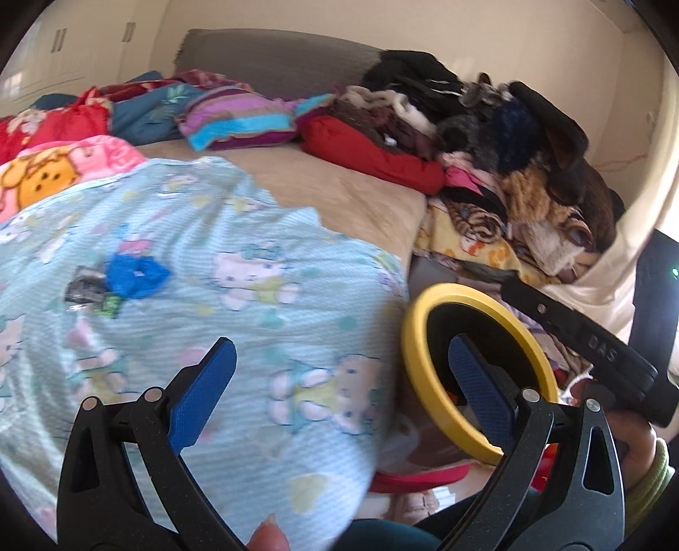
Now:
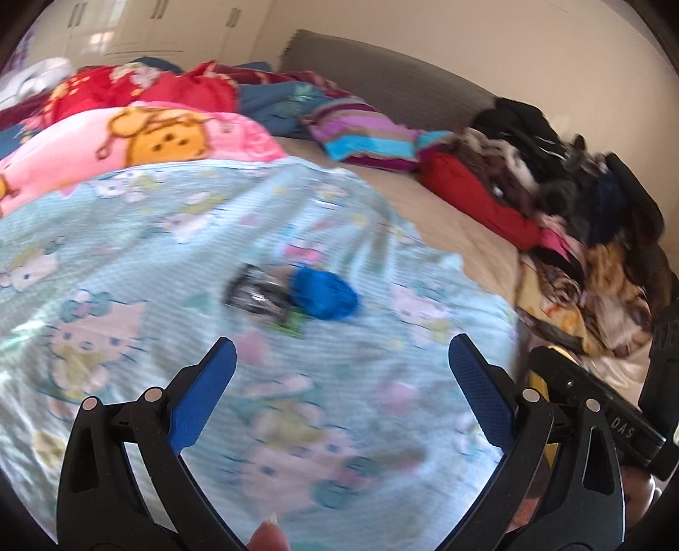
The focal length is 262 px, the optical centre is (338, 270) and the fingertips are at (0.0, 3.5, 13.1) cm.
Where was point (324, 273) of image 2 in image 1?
[140, 257]
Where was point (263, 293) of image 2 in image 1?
[86, 286]
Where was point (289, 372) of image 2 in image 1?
[105, 348]
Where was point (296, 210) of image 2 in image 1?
[135, 209]
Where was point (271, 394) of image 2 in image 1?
[91, 368]
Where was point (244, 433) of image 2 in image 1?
[72, 400]
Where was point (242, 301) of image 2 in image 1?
[74, 296]
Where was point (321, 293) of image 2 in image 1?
[123, 275]
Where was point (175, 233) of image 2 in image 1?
[41, 257]
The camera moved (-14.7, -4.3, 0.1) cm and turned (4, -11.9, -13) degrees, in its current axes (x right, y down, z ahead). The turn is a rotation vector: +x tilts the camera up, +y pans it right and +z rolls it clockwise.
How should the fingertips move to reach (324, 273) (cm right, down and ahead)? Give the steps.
Same point in image 1: (140, 257)
Lens distortion: too large to triangulate
Depth: about 25.4 cm
Right of the camera = (x - centre x) * depth / focal length = (324 - 338) * 25.4 / 262 = -1.4 cm
Down from the camera = (y - centre y) * depth / focal length = (273 - 270) * 25.4 / 262 = 0.3 cm
Offset = (right, down, depth) - fingertips = (-1.4, 0.3, 25.4) - (0.0, 3.5, 13.1) = (-1.4, -3.2, 12.3) cm
Between the fingers? no
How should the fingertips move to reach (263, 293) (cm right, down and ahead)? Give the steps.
Same point in image 1: (86, 286)
Lens distortion: too large to triangulate
Depth: about 21.6 cm
Right of the camera: about -6.4 cm
Down from the camera: about 2.0 cm
Offset = (right, down, depth) - fingertips = (-6.4, 2.0, 21.6) - (0.0, 3.5, 13.1) = (-6.4, -1.5, 8.5) cm
Between the fingers? no
